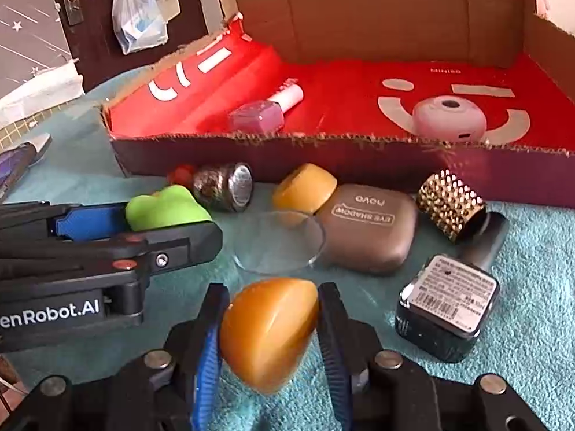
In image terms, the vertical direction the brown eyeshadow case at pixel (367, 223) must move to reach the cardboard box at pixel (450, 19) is up.
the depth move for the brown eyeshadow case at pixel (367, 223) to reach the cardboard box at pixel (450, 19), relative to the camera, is farther
